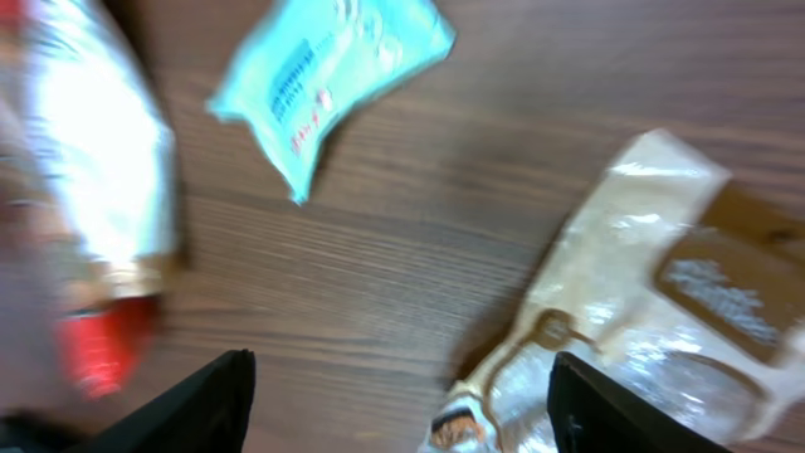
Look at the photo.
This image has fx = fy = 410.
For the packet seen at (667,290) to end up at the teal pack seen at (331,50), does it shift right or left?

left

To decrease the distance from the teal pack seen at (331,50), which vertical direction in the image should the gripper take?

up

